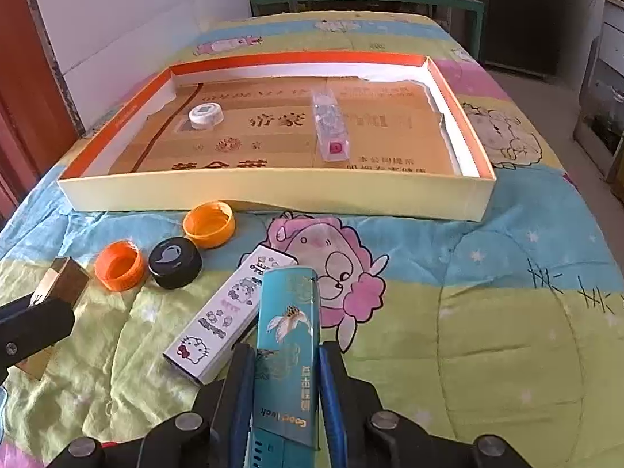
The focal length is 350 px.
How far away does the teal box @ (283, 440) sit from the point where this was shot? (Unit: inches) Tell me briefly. The depth of the teal box @ (283, 440) is 3.9 in.
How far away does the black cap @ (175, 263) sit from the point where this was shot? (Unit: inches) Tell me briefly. The depth of the black cap @ (175, 263) is 7.3 in.
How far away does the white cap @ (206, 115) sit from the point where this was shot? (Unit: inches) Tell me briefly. The depth of the white cap @ (206, 115) is 11.2 in.
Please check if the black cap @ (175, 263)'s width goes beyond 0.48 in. yes
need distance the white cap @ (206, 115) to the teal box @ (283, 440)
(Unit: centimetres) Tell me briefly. The teal box @ (283, 440) lies at a distance from the white cap @ (206, 115) of about 26.9 cm.
